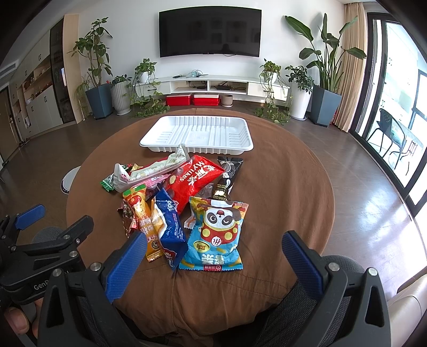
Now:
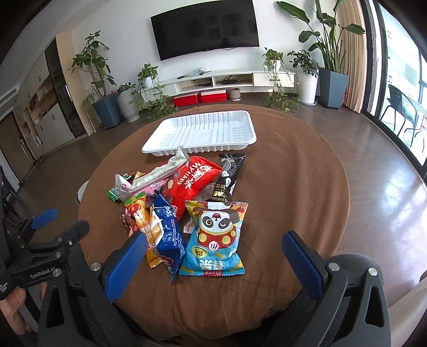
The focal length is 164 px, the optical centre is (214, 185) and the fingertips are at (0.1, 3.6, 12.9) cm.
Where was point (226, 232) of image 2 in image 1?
[228, 228]
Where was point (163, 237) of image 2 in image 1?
[166, 230]
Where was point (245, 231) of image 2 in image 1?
[242, 230]
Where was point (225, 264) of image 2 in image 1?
[226, 259]
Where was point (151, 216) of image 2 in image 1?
[152, 209]
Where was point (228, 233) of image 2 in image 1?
[230, 230]
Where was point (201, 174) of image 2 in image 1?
[205, 173]
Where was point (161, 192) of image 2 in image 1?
[162, 186]
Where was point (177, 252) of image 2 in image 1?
[184, 245]
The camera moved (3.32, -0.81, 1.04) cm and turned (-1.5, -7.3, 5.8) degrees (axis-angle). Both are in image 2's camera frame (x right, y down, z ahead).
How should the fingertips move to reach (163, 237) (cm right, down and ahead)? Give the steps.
Match in image 1: (166, 230)
Lens distortion: small
Corrected for the turn = (166, 230) rotated by (1.5, 7.3, -5.8) degrees = (193, 228)
Parallax in x = 193 - 163 = 30 px
Pixels from centre = 193 - 214 = -21 px
Depth = (focal length * move right - pixels from centre * move ahead) / parallax = (164 * 3.32 - (-21) * 1.04) / 30 = (544.48 - (-21.84)) / 30 = 566.32 / 30 = 18.9 cm
Right of the camera: about -6.3 cm
Down from the camera: about 6.4 cm
Offset = (right, down, depth) - fingertips = (-6.3, 6.4, 18.9) - (0.1, 3.6, 12.9) = (-6.4, 2.8, 6.0) cm
Would the fingertips close on that exact spot? no
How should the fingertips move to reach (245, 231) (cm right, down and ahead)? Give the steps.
Match in image 1: (242, 230)
Lens distortion: small
Corrected for the turn = (242, 230) rotated by (1.5, 7.3, -5.8) degrees = (268, 223)
Parallax in x = 268 - 245 = 23 px
Pixels from centre = 268 - 214 = 54 px
Depth = (focal length * move right - pixels from centre * move ahead) / parallax = (164 * 3.32 - 54 * 1.04) / 23 = (544.48 - 56.16) / 23 = 488.32 / 23 = 21.2 cm
Right of the camera: about 4.2 cm
Down from the camera: about 6.1 cm
Offset = (right, down, depth) - fingertips = (4.2, 6.1, 21.2) - (0.1, 3.6, 12.9) = (4.1, 2.5, 8.3) cm
Would the fingertips close on that exact spot? no
